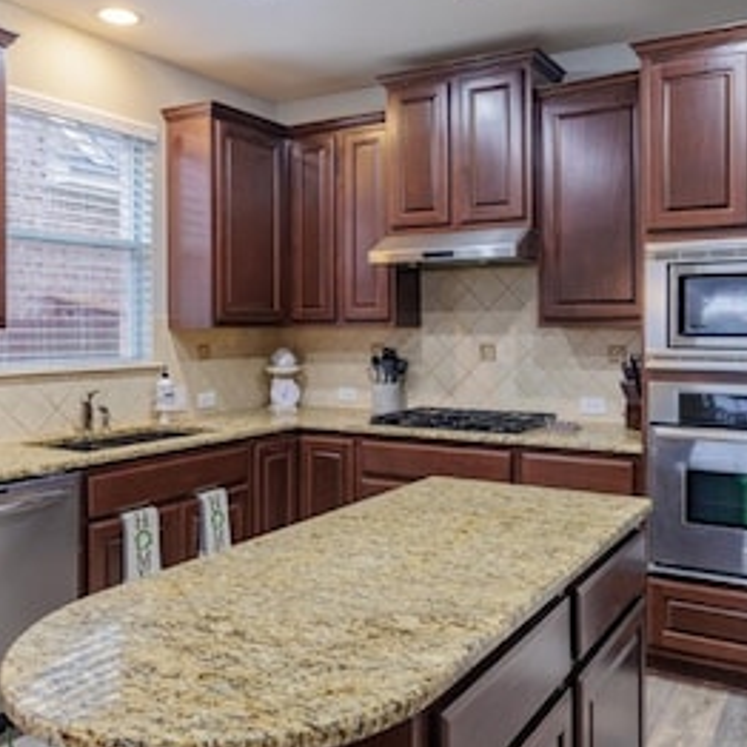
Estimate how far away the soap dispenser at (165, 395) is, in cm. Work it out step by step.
Edge pixels: (165, 366), (165, 424)
True size ≈ 28.9 cm
Size in pixels = 424 − 366 = 58 px
Focal length ≈ 820 px
Depth = focal length × true size ÷ size in pixels = 820 × 28.9 ÷ 58 = 408.6 cm
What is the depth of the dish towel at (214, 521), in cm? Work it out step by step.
Edge pixels: (214, 488), (217, 553)
True size ≈ 28.0 cm
Size in pixels = √((217 − 214)² + (553 − 488)²) = 65 px
Depth = focal length × true size ÷ size in pixels = 820 × 28.0 ÷ 65 = 353.2 cm
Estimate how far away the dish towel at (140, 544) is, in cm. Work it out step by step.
Edge pixels: (139, 507), (142, 577)
True size ≈ 26.9 cm
Size in pixels = √((142 − 139)² + (577 − 507)²) = 70 px
Depth = focal length × true size ÷ size in pixels = 820 × 26.9 ÷ 70 = 315.1 cm
